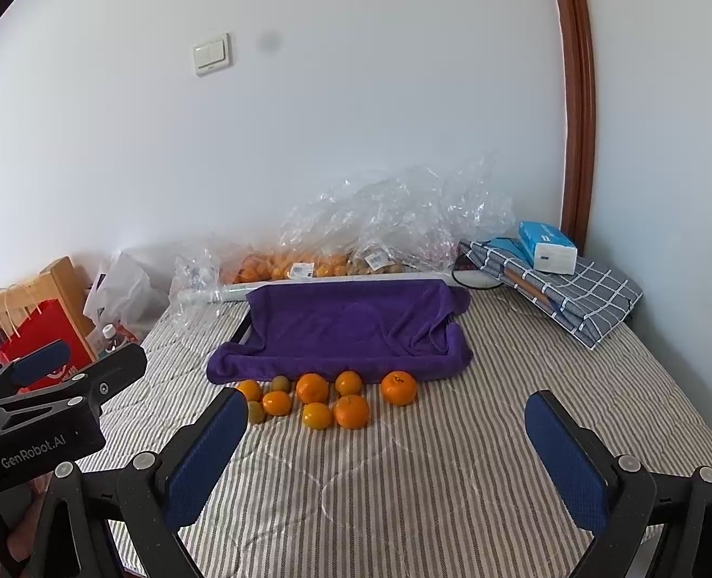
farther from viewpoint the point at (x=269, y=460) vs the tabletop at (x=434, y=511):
the point at (x=269, y=460)
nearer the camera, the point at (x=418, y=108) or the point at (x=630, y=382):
the point at (x=630, y=382)
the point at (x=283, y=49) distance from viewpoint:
0.55 metres
